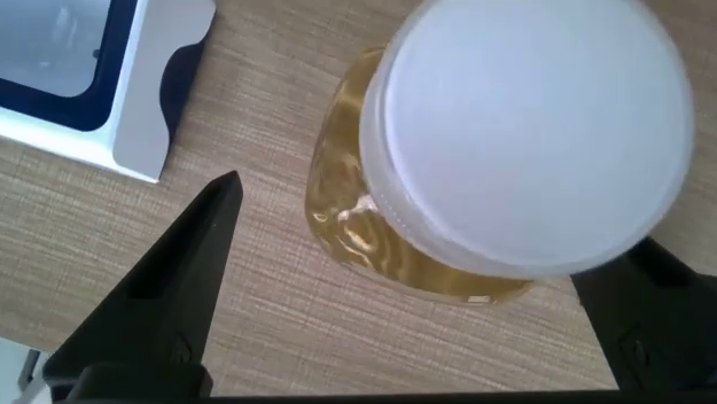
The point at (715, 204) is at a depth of 23 cm.
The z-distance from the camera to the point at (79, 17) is 15 cm.
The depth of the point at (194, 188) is 21 cm.
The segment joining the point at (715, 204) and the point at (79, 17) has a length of 35 cm.
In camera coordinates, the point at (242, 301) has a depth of 21 cm.
